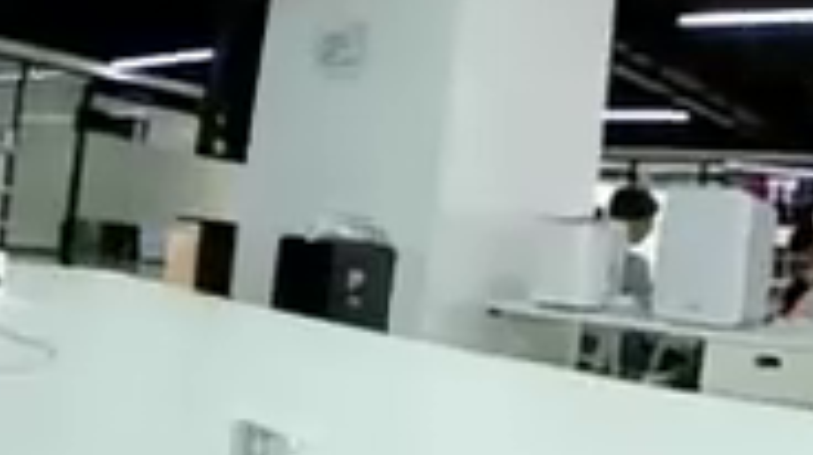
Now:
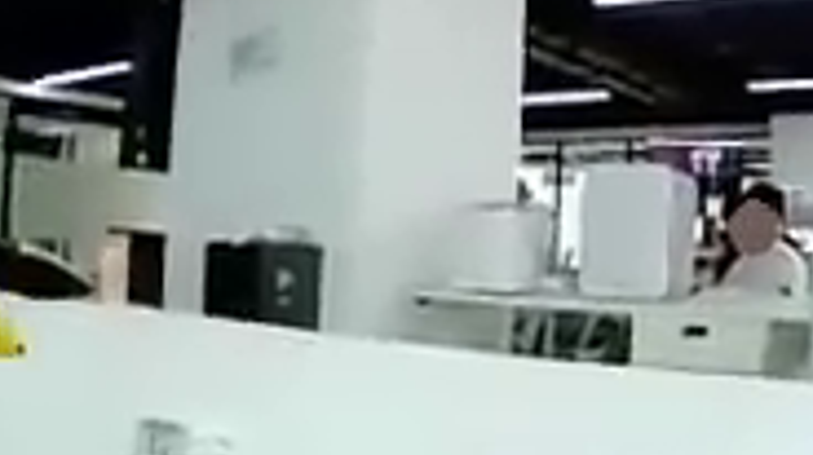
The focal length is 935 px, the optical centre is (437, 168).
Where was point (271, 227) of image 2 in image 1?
[346, 225]
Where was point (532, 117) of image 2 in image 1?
[612, 132]
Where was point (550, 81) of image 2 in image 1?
[632, 98]
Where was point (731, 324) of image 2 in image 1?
[802, 356]
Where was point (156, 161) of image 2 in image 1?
[234, 150]
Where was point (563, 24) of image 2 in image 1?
[648, 41]
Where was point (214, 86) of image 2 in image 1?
[297, 79]
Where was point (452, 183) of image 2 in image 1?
[530, 194]
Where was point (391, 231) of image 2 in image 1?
[466, 238]
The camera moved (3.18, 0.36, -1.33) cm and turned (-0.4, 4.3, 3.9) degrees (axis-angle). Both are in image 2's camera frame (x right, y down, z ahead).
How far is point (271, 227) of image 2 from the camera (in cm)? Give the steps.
In image 1: (346, 225)
Lens distortion: small
With the camera's turn undone = (346, 225) rotated by (0.4, -4.3, -3.9) degrees = (279, 228)
Shift in x = 279 − 271 = 8 px, too small to triangulate
Depth by eye ≈ 340.5 cm
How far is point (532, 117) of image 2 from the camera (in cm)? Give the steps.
In image 1: (612, 132)
Lens distortion: small
With the camera's turn undone = (612, 132) rotated by (0.4, -4.3, -3.9) degrees = (537, 117)
Shift in x = 537 − 532 = 5 px, too small to triangulate
Depth by eye ≈ 534.2 cm
